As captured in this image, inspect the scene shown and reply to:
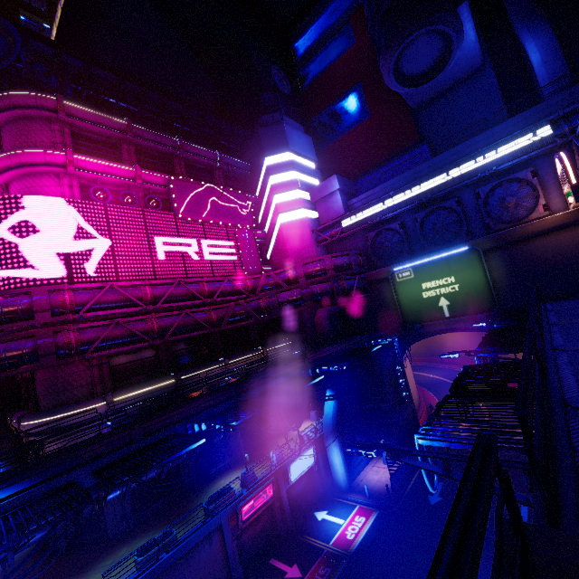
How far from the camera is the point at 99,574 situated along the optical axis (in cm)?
1645

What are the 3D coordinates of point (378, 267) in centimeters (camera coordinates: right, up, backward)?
(965, 240, -3134)

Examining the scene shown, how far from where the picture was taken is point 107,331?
1881cm

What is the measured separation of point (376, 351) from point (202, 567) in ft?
71.0

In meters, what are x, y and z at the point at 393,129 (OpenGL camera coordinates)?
(12.97, 19.82, -35.94)

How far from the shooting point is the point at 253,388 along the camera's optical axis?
15125mm

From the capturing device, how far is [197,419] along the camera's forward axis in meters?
12.4

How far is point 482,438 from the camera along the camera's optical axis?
200cm

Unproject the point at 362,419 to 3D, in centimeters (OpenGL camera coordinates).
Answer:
(763, -1360, -3033)

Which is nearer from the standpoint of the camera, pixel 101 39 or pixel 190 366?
pixel 190 366

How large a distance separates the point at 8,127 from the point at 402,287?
34615mm

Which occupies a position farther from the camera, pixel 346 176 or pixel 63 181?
pixel 346 176

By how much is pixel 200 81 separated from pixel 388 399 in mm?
68321

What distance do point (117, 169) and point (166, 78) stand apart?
152 feet

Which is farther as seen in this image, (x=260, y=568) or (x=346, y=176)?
(x=346, y=176)

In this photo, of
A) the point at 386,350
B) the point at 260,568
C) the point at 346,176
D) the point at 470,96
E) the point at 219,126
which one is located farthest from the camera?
the point at 219,126

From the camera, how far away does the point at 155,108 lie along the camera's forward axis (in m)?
37.2

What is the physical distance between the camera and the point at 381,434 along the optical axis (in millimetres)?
29844

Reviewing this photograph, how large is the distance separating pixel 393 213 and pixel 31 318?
3018cm

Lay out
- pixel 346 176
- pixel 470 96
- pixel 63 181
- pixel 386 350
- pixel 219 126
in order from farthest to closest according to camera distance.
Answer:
pixel 219 126
pixel 346 176
pixel 470 96
pixel 386 350
pixel 63 181

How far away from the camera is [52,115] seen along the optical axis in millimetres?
22531

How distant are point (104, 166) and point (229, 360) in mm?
19989

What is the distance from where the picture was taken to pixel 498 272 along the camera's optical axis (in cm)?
2288
